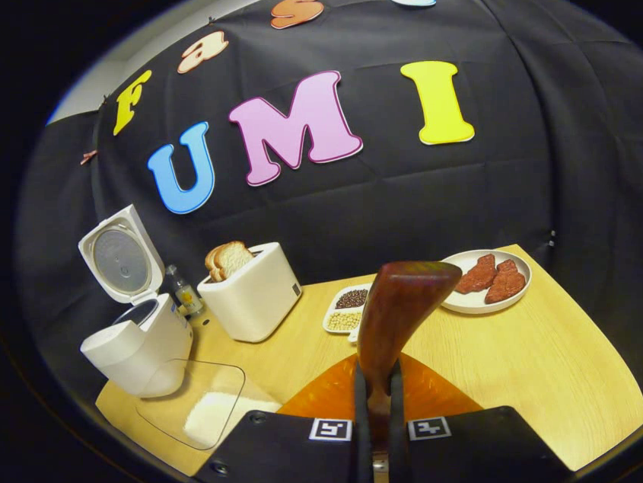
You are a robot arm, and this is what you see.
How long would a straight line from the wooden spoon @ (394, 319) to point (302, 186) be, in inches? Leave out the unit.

24.4

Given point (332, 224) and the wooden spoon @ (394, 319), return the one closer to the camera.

wooden spoon @ (394, 319)

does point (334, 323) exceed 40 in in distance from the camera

No.

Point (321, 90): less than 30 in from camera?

Yes.

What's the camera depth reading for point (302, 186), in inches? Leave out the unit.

26.1

